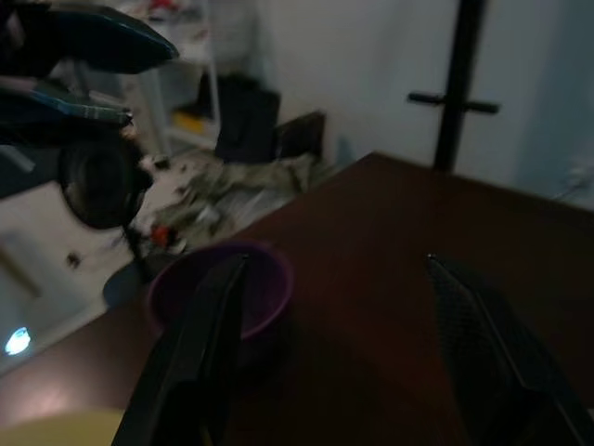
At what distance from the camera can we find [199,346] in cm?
7.1

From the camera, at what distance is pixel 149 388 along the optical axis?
0.214 feet

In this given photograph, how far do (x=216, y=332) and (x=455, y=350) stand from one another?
5.5 centimetres

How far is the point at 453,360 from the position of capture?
8.9 cm

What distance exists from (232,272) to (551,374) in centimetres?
6.9

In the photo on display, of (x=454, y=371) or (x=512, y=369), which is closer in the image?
(x=512, y=369)

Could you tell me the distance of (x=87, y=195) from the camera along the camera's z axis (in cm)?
102.9

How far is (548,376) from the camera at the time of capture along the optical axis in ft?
0.22

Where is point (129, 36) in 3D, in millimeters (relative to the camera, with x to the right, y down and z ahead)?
(-106, -115, 238)

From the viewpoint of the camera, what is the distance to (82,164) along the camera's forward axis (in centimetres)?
100.4

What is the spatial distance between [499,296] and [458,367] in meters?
0.02

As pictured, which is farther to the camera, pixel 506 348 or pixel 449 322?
pixel 449 322

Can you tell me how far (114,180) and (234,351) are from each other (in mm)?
1075

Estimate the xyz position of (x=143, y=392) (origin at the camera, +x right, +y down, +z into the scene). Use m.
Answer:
(-0.027, 0.030, 0.065)

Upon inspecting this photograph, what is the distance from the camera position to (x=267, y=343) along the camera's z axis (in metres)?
0.26

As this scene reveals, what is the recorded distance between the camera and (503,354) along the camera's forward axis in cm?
7.0

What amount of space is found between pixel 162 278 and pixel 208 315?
23.1 centimetres

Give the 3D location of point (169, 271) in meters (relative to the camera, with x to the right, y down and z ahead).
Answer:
(-0.100, 0.040, 0.297)

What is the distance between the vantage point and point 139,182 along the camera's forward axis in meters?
1.04

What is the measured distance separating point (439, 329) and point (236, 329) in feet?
0.17
